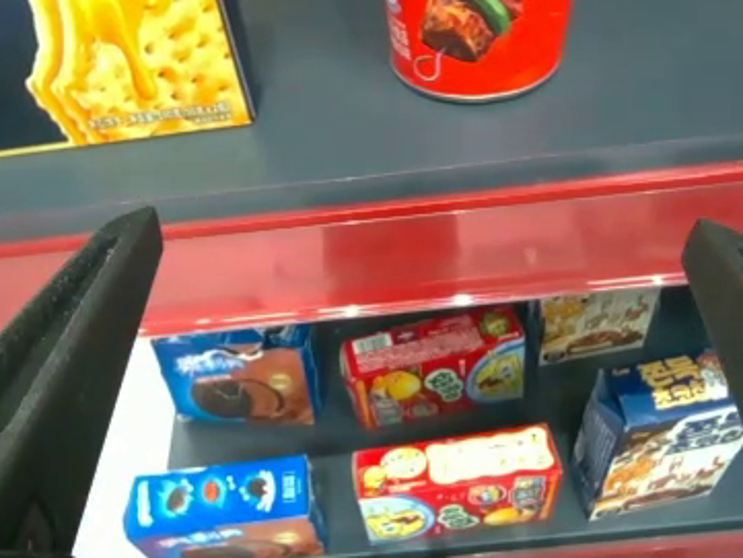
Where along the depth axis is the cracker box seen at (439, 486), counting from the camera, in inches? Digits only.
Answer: 18.5
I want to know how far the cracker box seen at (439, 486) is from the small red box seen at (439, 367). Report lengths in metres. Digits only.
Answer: 0.097
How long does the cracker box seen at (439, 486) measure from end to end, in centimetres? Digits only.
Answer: 14.2
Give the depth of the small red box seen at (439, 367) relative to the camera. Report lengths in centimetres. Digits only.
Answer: 53.2
